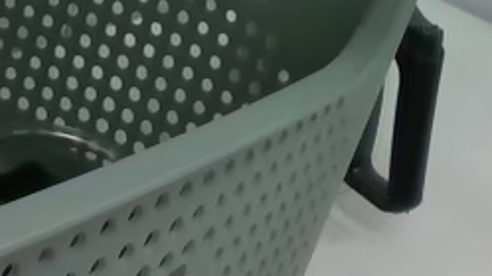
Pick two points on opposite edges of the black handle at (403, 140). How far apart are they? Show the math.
Actual size ≈ 8.3 cm
Opposite edges: (376, 206), (443, 45)
Size in pixels = sqrt((443 - 376)^2 + (206 - 45)^2) = 174 px
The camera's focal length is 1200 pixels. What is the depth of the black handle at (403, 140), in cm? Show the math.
Distance = focal length * actual size / size in pixels = 1200 * 8.3 / 174 = 57.2 cm
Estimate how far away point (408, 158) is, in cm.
56.0
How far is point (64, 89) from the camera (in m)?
0.51
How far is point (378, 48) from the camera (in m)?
0.34
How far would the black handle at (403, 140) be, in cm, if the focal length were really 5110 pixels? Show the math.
Distance = focal length * actual size / size in pixels = 5110 * 8.3 / 174 = 243.8 cm
